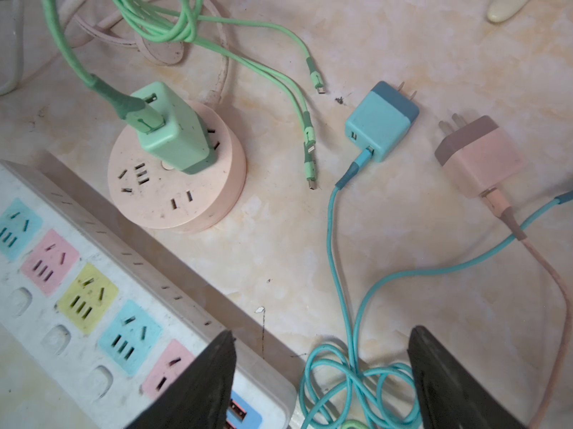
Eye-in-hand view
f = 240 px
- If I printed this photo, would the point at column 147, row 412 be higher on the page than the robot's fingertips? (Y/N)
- N
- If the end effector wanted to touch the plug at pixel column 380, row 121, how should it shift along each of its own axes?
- right 4.8 centimetres, up 5.8 centimetres, forward 13.0 centimetres
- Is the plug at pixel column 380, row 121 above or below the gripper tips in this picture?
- above
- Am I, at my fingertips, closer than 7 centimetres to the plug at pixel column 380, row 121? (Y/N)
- N
